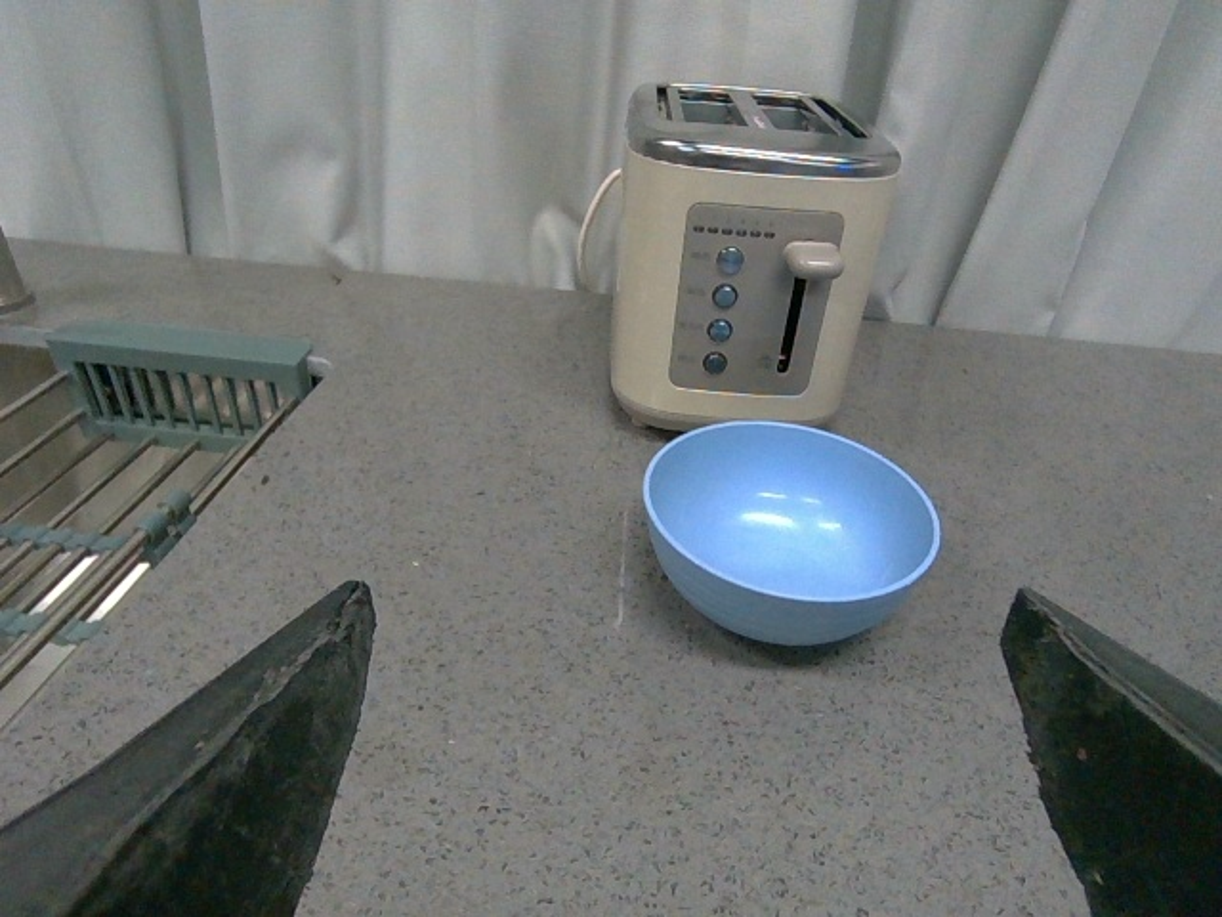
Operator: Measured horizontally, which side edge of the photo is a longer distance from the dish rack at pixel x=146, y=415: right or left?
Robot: Right
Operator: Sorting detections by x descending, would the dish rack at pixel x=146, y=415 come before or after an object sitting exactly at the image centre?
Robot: After
